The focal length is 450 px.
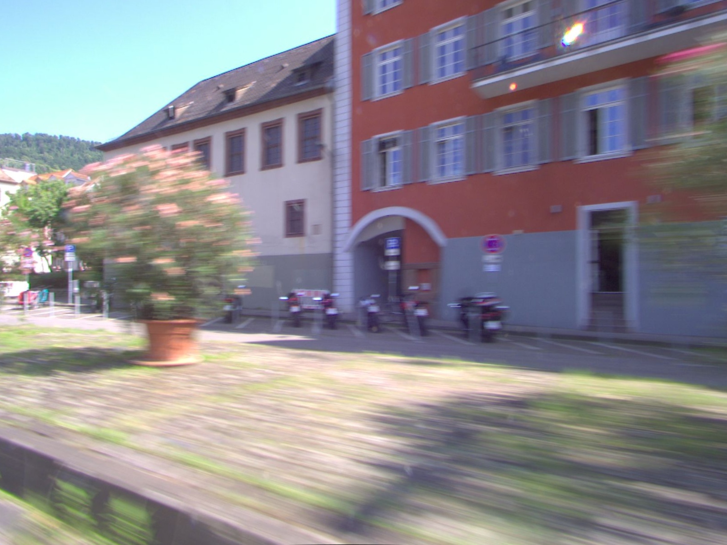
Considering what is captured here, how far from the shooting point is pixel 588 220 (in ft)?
48.2

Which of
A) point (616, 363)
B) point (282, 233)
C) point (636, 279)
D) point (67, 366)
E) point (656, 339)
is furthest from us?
point (282, 233)

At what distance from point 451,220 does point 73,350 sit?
531 inches

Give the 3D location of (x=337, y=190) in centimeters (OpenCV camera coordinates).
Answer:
(-120, -358, 2027)

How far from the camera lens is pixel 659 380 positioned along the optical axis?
7.99 m

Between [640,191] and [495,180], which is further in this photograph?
[495,180]

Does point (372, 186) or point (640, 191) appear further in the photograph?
point (372, 186)

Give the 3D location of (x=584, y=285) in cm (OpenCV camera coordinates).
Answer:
(705, 41, 1461)

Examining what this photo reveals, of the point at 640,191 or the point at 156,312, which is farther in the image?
the point at 640,191

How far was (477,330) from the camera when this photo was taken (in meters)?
11.8

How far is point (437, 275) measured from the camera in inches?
706

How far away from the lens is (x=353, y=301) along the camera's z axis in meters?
20.2

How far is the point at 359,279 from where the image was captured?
20.4 m

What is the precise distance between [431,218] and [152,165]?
525 inches

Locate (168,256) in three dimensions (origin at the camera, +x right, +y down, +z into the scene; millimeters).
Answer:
(-2383, -182, 5357)

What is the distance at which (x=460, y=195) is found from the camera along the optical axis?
1706 centimetres

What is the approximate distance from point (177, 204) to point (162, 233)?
627mm

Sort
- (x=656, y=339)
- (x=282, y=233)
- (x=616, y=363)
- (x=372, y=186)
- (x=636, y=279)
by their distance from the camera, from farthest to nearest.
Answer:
(x=282, y=233), (x=372, y=186), (x=636, y=279), (x=656, y=339), (x=616, y=363)

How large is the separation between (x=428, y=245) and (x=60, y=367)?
14494mm

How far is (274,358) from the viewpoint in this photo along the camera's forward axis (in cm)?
654

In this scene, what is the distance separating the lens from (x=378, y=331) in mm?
14349

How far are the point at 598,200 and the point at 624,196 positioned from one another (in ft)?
2.29

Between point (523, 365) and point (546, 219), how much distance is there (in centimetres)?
772
